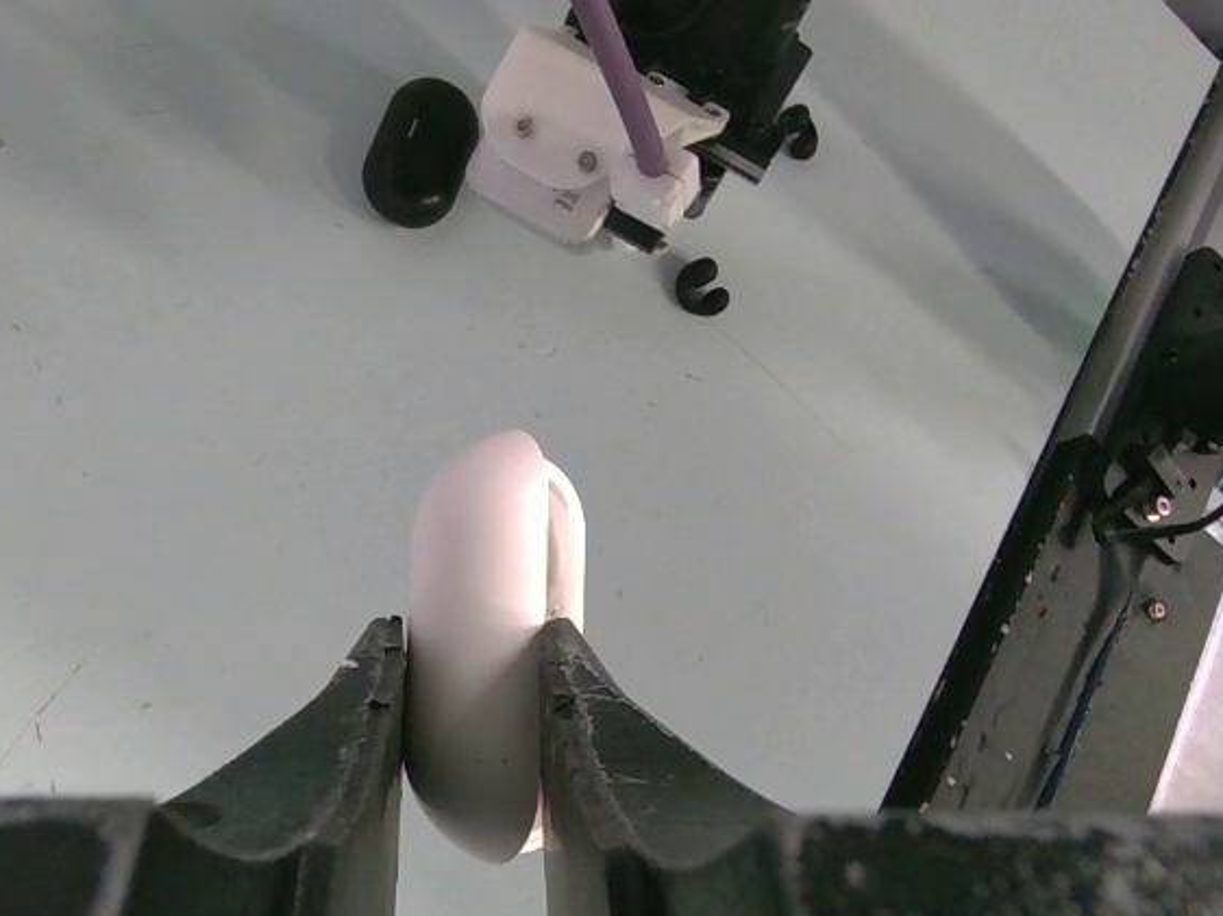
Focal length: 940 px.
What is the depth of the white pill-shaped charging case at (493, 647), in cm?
14.0
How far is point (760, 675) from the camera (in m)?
0.412
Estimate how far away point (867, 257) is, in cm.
47.6
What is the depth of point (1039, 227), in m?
0.525
